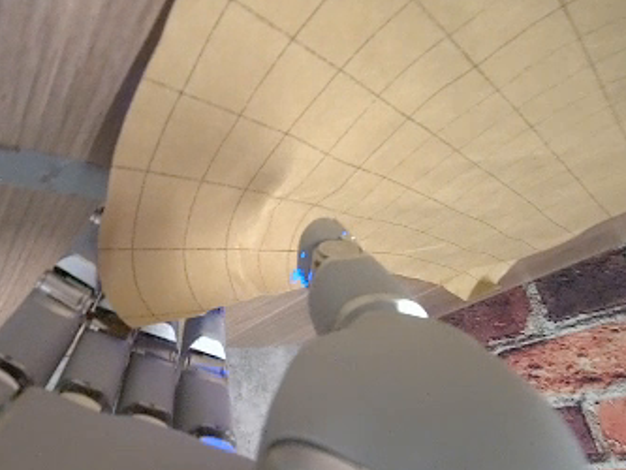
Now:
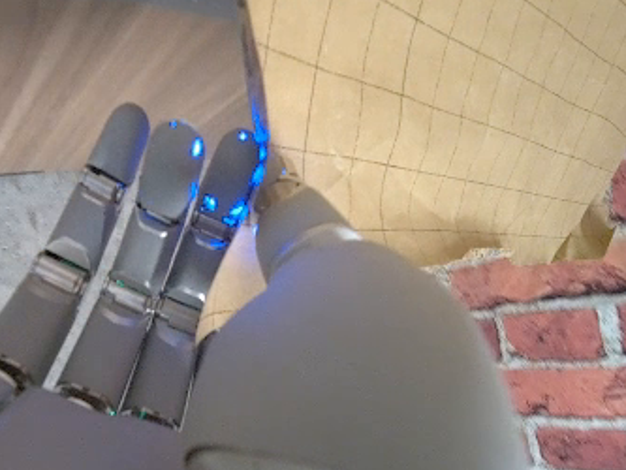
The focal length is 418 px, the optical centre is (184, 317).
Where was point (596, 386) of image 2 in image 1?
out of view
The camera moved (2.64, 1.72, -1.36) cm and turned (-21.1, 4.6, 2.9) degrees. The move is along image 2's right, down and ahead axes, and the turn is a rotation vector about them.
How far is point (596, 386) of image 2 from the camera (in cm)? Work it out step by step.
Same point in image 1: out of view, so can't triangulate
Depth ≈ 48.1 cm
